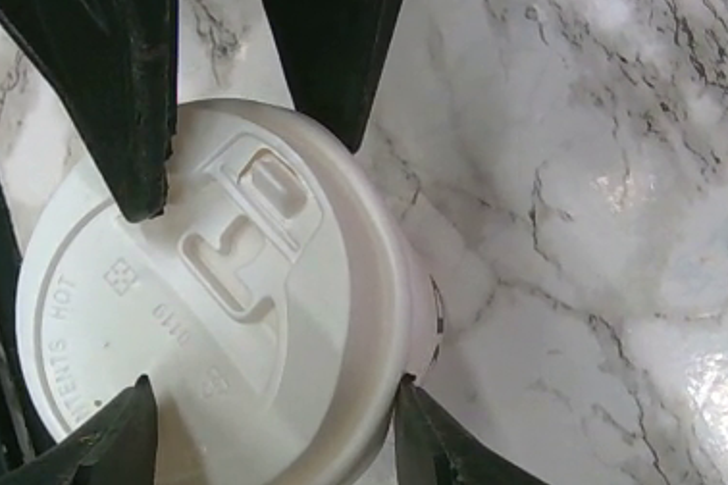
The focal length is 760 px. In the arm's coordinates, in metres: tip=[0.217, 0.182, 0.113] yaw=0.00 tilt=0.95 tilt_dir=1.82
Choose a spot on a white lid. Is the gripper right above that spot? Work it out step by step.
White lid: at (270, 303)
Going straight down, the gripper lands at: (276, 408)
Offset right in the image ≈ 0.003 m
Offset up in the image ≈ 0.021 m
Image right, in the arm's axes = (cos(yaw), sin(yaw)) = (cos(0.00), sin(0.00)) = (1.000, 0.000)
Image up, in the arm's axes = (-sin(yaw), cos(yaw)) = (0.000, 1.000)
Move = offset right * image right + offset up * image up = 0.003 * (1.000, 0.000) + 0.021 * (0.000, 1.000) = (0.003, 0.021) m
New position = tip + move = (0.217, 0.182) + (0.003, 0.021) = (0.220, 0.203) m
Length of the move = sqrt(0.003^2 + 0.021^2) = 0.021 m
Lined up (within 0.02 m)? 0.021 >= 0.02, so no
